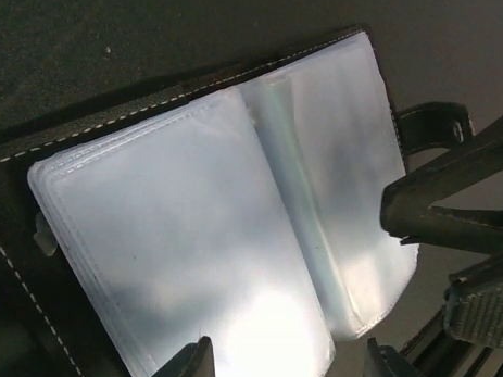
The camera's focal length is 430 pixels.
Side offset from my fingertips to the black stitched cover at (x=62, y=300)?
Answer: 5.4 centimeters to the left.
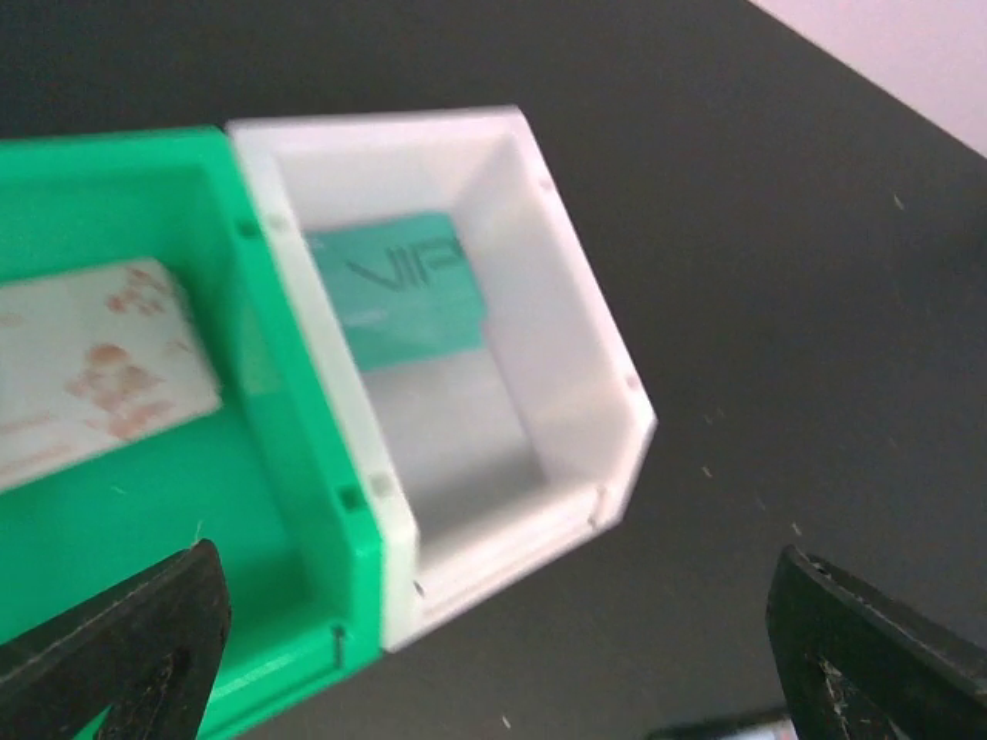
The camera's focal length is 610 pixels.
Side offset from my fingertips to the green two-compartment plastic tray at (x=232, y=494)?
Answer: 10.4 centimeters to the left.
